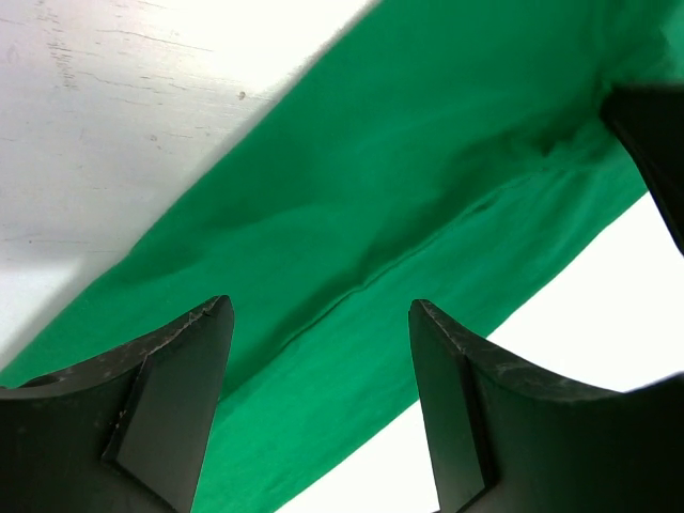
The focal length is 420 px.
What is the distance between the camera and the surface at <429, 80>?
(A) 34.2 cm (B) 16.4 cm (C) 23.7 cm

B

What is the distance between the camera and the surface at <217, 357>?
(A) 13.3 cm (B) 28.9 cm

A

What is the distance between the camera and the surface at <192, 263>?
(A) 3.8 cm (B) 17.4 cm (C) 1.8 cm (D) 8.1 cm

B

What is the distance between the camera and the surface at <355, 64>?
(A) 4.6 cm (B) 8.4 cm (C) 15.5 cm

C

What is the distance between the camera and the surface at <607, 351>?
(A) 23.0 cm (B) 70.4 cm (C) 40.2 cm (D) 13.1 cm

C

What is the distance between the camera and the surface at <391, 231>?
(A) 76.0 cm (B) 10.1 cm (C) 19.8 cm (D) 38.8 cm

C

